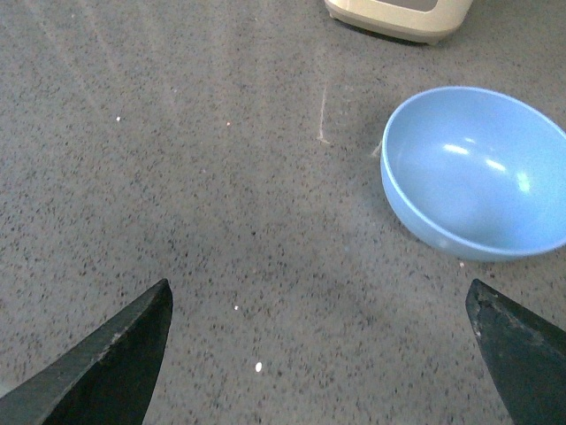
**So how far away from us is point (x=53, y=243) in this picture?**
approximately 24.9 cm

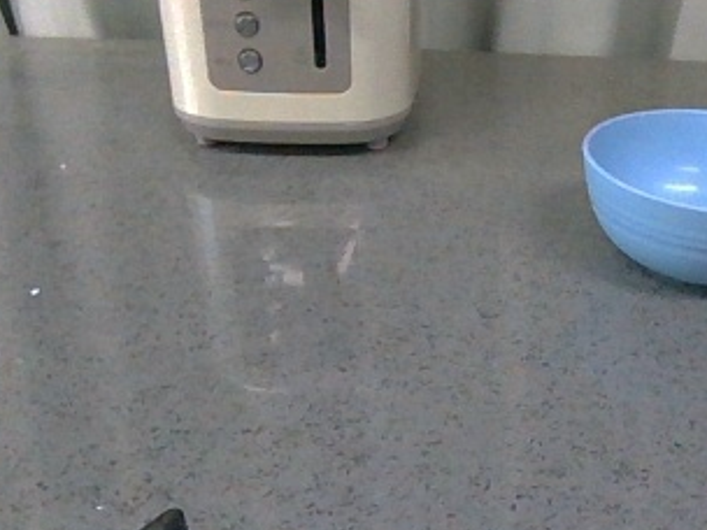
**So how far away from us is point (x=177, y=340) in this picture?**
approximately 41.3 cm

